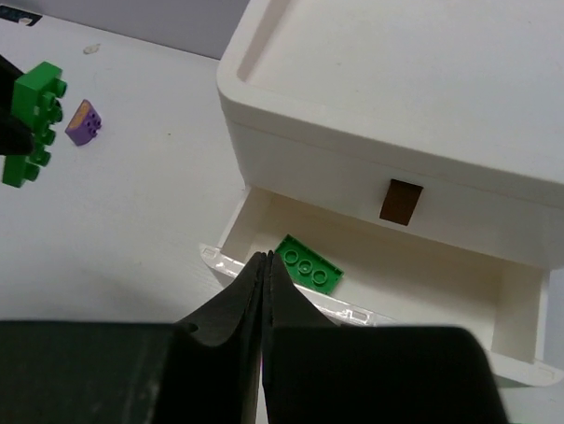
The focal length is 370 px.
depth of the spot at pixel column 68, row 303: 16.8 inches
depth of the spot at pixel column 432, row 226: 10.3 inches
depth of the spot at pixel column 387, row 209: 9.8 inches
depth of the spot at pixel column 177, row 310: 16.4 inches
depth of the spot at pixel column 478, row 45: 9.9 inches
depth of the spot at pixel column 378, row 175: 9.2 inches
